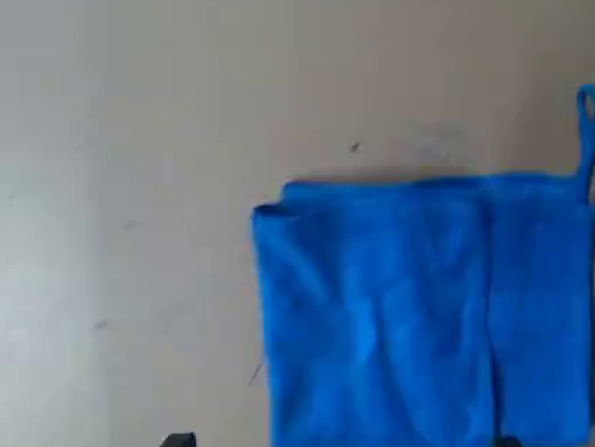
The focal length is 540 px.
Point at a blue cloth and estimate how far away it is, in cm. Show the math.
Position in the image: (426, 304)
Opposite edges: (261, 295), (591, 266)
Span in pixels = √((591 − 261)² + (295 − 266)²) = 331 px
Real span ≈ 17.0 cm
Distance from the camera = focal length × real span / span in pixels = 540 × 17.0 / 331 = 27.7 cm
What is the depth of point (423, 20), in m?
0.26
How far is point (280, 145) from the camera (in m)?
0.27
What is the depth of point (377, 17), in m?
0.26
